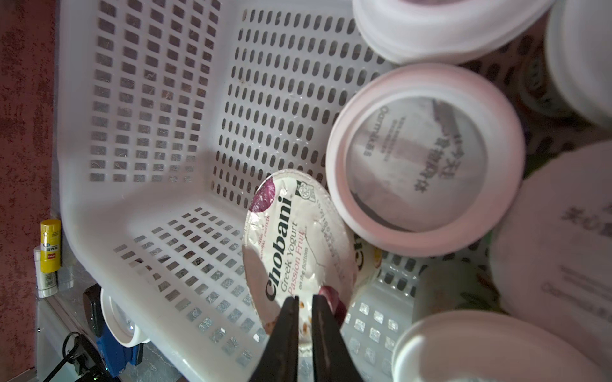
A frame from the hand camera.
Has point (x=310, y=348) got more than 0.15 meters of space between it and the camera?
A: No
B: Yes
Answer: A
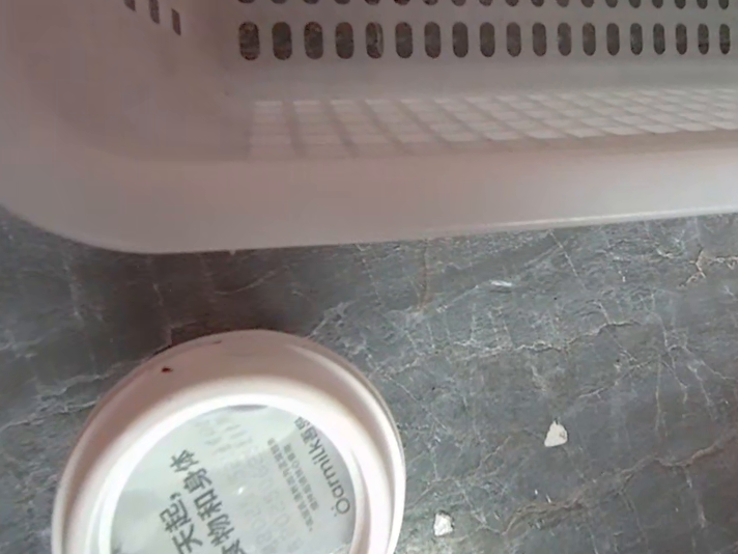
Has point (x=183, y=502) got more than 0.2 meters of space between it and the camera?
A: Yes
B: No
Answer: B
